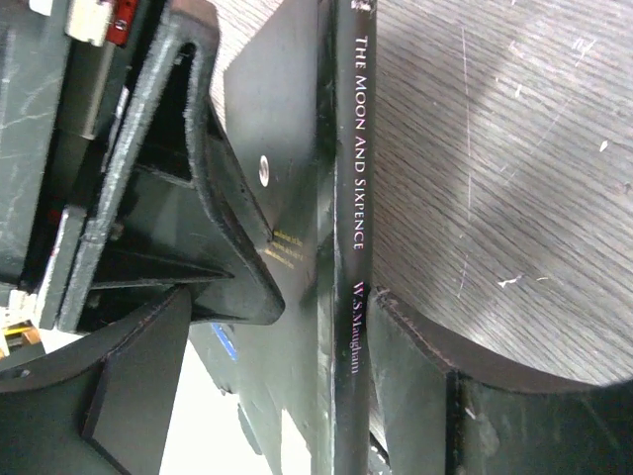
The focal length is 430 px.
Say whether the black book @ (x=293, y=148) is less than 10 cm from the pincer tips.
yes
